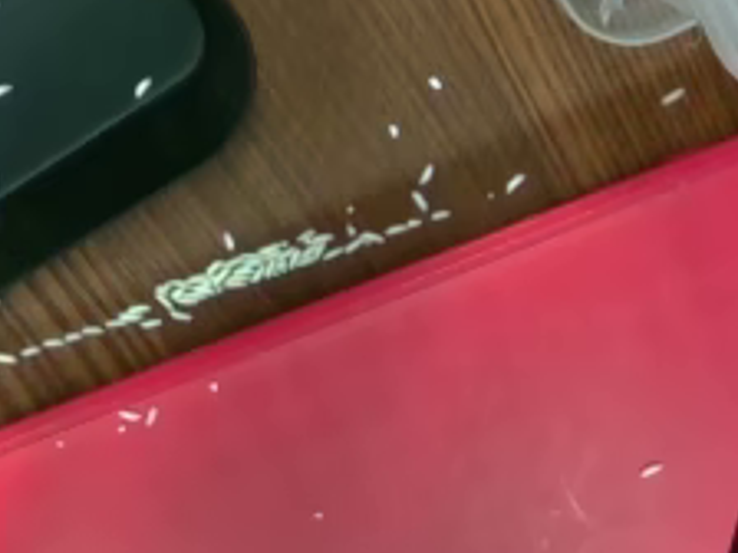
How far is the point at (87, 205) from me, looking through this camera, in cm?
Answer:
27.4 centimeters.
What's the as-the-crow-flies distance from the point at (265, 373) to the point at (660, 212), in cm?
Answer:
12.0 centimeters.
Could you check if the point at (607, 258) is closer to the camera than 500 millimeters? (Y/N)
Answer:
Y.
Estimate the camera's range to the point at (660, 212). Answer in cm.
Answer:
31.0 centimeters.
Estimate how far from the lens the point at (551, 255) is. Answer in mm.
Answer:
310 millimeters.
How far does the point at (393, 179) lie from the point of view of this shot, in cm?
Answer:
29.5 centimeters.
